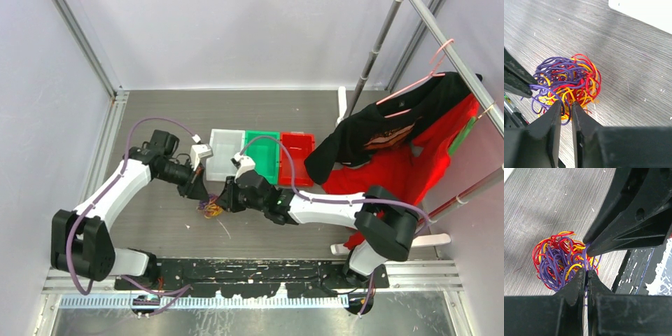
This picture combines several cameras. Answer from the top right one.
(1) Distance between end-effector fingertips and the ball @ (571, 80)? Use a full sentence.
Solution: The gap from the gripper tips to the ball @ (571, 80) is around 1.0 inches.
